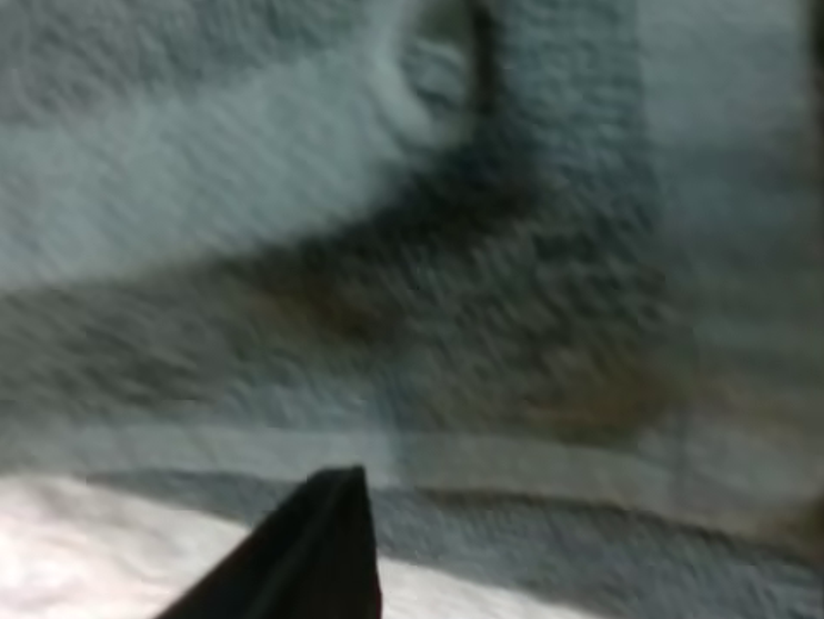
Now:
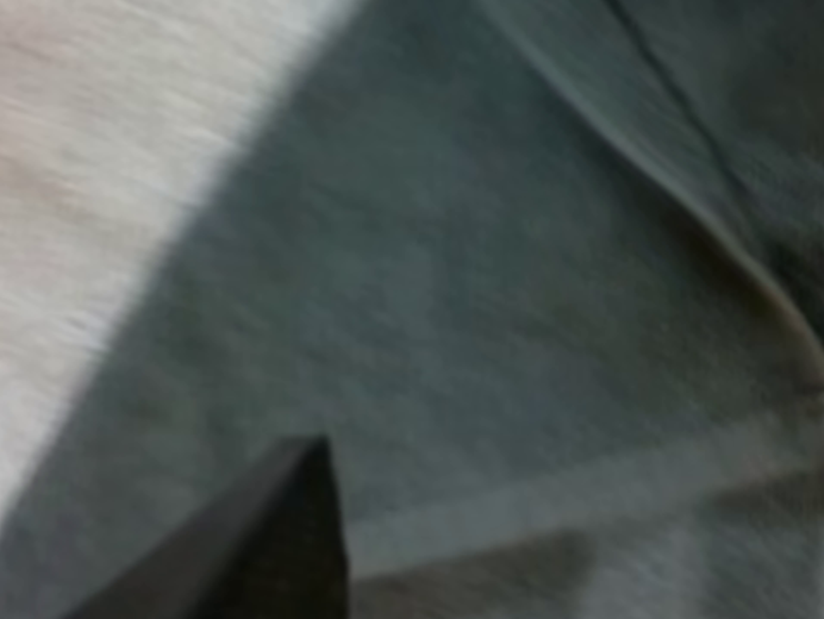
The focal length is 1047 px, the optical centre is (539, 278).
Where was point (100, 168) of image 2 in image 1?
out of view
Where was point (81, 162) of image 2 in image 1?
out of view
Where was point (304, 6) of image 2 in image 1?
out of view
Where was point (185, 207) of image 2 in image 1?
out of view
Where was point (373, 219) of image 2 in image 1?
out of view
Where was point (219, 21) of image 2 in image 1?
out of view
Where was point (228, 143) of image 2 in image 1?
out of view
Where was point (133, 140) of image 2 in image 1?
out of view
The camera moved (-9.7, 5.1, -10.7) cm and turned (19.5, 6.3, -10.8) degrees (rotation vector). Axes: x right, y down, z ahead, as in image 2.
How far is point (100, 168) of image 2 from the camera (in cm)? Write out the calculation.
In image 1: out of view, so can't triangulate
Depth ≈ 28.5 cm
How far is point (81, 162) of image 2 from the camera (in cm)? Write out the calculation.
In image 1: out of view, so can't triangulate
Depth ≈ 28.6 cm
